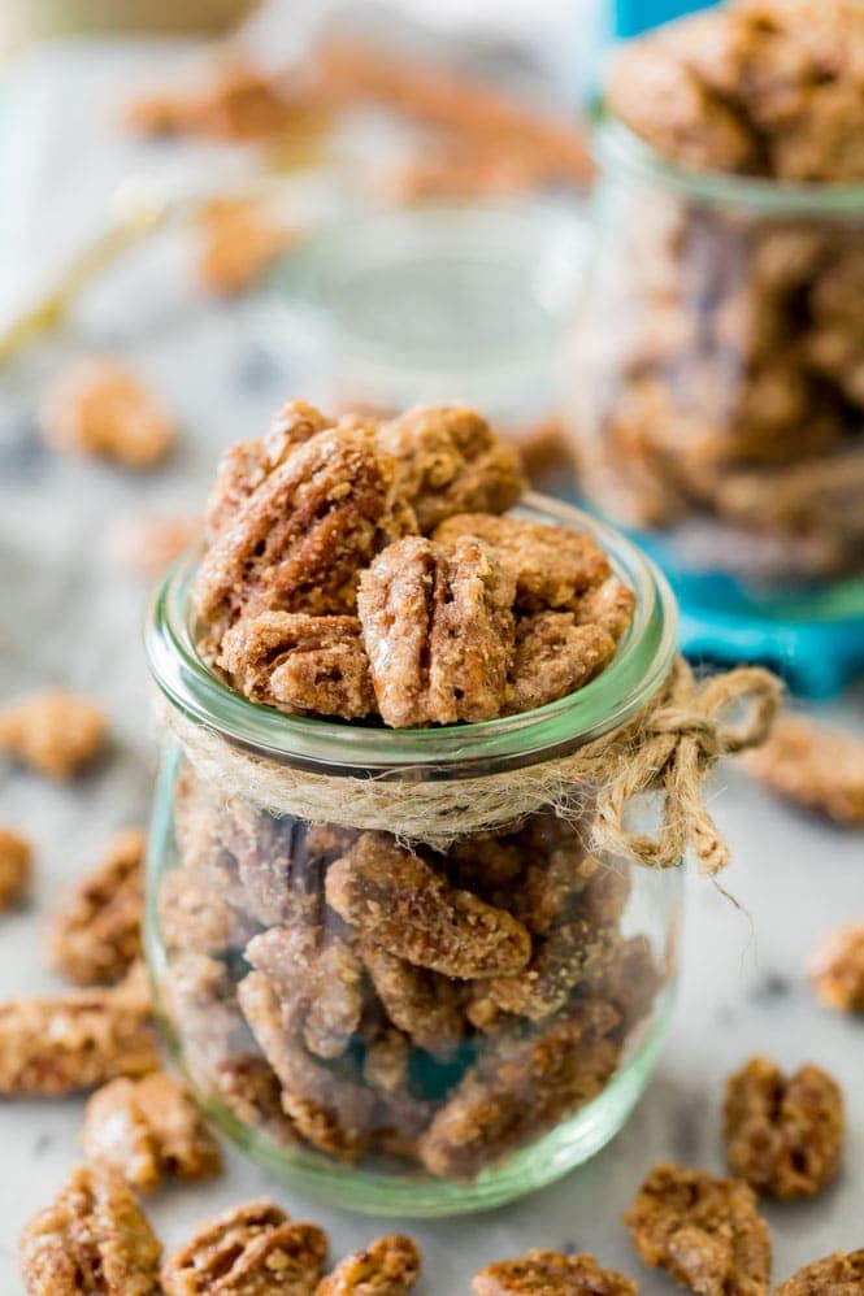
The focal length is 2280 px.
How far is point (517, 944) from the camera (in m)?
0.29
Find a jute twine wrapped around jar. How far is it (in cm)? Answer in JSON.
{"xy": [520, 792], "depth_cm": 29.0}
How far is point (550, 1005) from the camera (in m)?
0.30
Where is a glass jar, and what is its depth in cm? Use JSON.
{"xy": [406, 933], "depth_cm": 29.1}
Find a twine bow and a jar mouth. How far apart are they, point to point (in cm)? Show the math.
Twine bow: at (686, 764), depth: about 30.0 cm
Jar mouth: at (437, 740), depth: about 28.3 cm
Offset across the image: about 3.3 cm
Depth offset = 30.0 - 28.3 = 1.7 cm
Straight-line distance = sqrt(offset across the image^2 + depth offset^2) = sqrt(3.3^2 + 1.7^2) = 3.7 cm
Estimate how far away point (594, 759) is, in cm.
29.5
